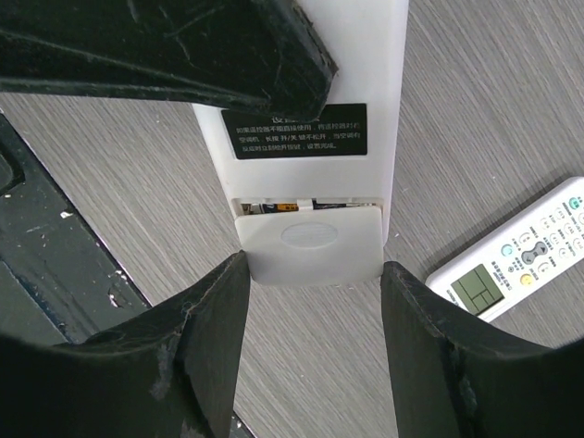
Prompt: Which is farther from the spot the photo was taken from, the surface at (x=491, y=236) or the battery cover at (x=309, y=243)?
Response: surface at (x=491, y=236)

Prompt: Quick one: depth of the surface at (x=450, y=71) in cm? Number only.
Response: 26.0

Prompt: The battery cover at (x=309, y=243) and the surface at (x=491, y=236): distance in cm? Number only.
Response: 17.6

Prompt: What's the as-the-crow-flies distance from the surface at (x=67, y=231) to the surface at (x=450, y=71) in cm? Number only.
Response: 28.2

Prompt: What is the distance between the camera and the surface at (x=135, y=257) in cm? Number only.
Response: 28.7

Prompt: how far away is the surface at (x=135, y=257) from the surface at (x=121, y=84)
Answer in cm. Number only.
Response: 22.5

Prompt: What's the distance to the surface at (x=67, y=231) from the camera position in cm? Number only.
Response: 28.6

